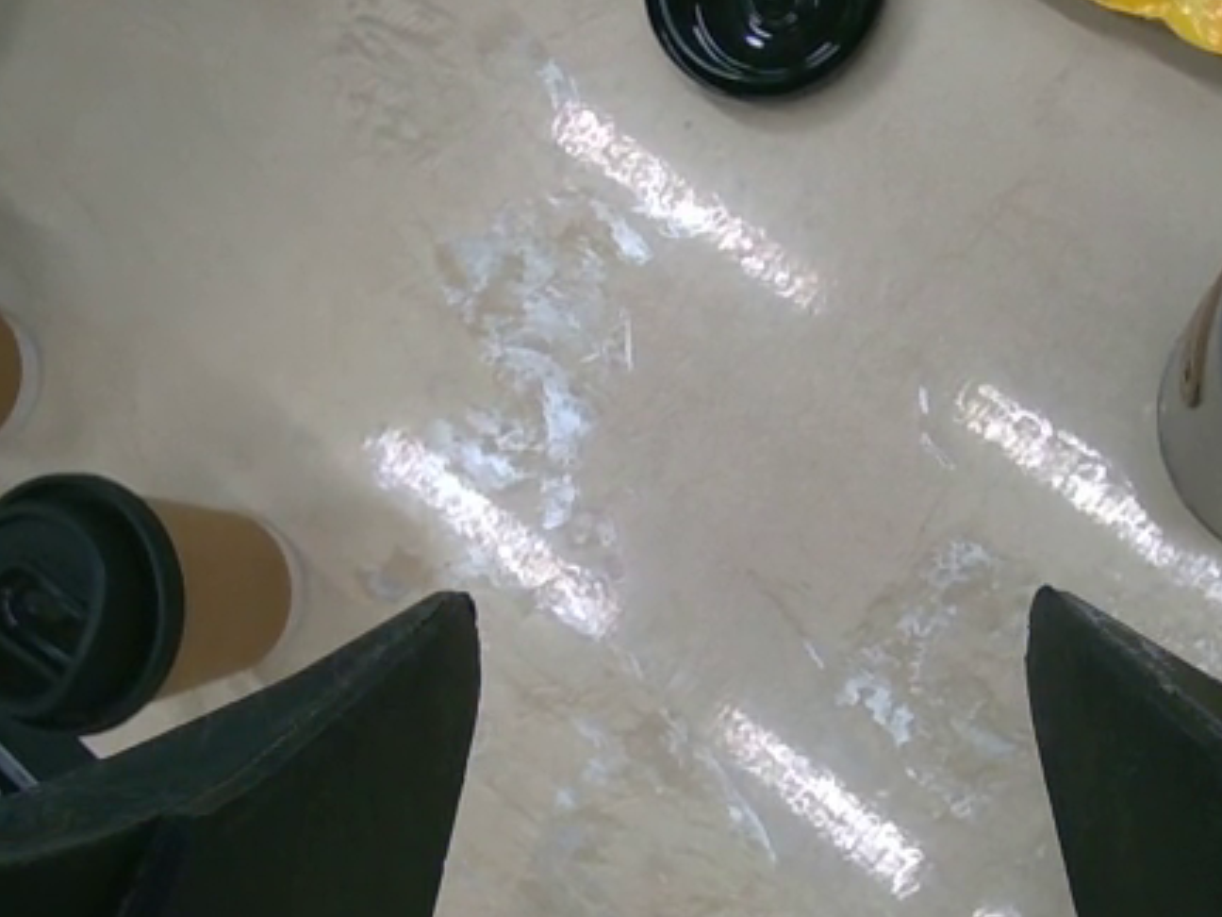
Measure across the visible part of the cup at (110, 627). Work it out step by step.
True size: about 7.8 cm
Edges: (84, 732), (144, 499)
Size in pixels = sqrt((144 - 84)^2 + (732 - 499)^2) = 241 px
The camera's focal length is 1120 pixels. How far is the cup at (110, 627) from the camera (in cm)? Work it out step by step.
Distance from the camera = focal length * true size / size in pixels = 1120 * 7.8 / 241 = 36.2 cm
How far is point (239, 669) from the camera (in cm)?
43.3
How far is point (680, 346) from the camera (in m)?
0.422
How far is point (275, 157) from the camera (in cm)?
46.8
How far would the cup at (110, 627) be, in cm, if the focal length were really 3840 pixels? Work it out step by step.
Distance from the camera = focal length * true size / size in pixels = 3840 * 7.8 / 241 = 124.3 cm
